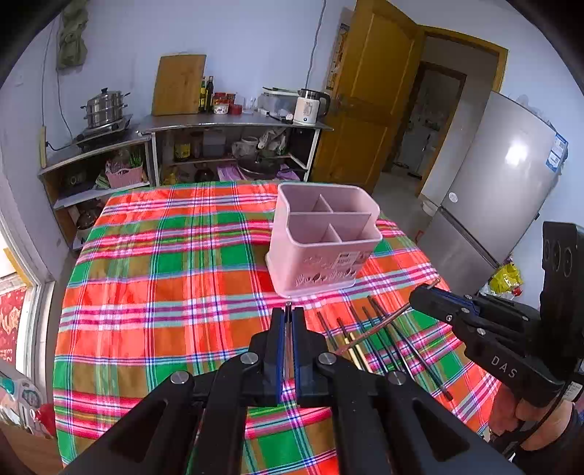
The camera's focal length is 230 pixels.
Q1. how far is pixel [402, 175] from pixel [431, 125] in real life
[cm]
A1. 118.3 cm

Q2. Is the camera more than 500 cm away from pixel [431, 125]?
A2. No

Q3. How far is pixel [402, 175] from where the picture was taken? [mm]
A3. 3282 mm

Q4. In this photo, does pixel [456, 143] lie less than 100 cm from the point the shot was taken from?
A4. No

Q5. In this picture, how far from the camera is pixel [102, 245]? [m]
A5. 0.320 m

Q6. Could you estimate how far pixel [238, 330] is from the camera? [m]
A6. 0.284 m

